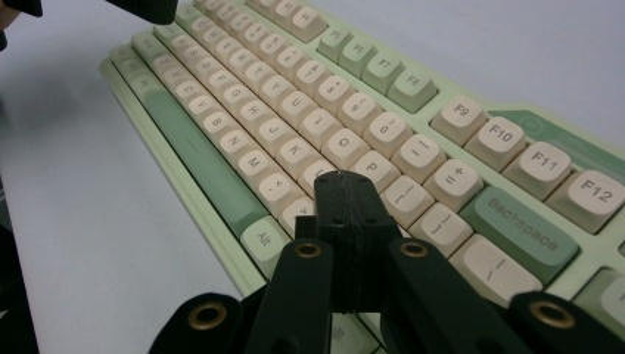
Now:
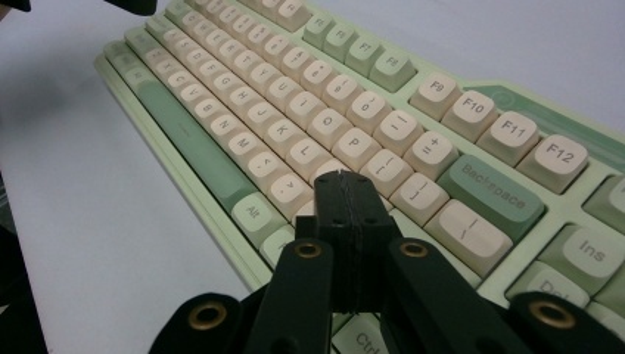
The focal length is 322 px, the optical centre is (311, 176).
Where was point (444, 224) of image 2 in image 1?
[468, 263]
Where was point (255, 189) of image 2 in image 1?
[267, 213]
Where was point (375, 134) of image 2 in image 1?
[394, 159]
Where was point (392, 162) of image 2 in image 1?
[413, 191]
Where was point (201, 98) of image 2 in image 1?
[210, 110]
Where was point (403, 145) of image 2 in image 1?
[424, 172]
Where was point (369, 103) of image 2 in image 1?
[388, 125]
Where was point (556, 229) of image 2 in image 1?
[591, 273]
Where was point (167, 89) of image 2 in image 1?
[175, 99]
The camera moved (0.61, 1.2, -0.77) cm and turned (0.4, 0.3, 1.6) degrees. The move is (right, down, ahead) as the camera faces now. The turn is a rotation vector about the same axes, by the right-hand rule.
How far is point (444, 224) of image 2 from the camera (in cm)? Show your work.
Same point in image 1: (468, 263)
Lens distortion: small
With the camera's turn undone = (468, 263) rotated by (-0.4, -0.3, -1.6) degrees = (469, 261)
Parallax in y = 261 − 224 = 37 px
Pixels from centre = 261 − 176 = 85 px
Depth = (focal length × move down − pixels from centre × move ahead) ÷ parallax = (322 × 1.2 − 85 × (-0.77)) ÷ 37 = (386.4 − (-65.45)) ÷ 37 = 451.85 ÷ 37 = 12.2 cm
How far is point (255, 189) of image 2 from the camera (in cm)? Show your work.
Same point in image 1: (267, 213)
Lens distortion: small
With the camera's turn undone = (267, 213) rotated by (-0.4, -0.3, -1.6) degrees = (266, 217)
Parallax in y = 217 − 189 = 28 px
Pixels from centre = 217 − 176 = 41 px
Depth = (focal length × move down − pixels from centre × move ahead) ÷ parallax = (322 × 1.2 − 41 × (-0.77)) ÷ 28 = (386.4 − (-31.57)) ÷ 28 = 417.97 ÷ 28 = 14.9 cm
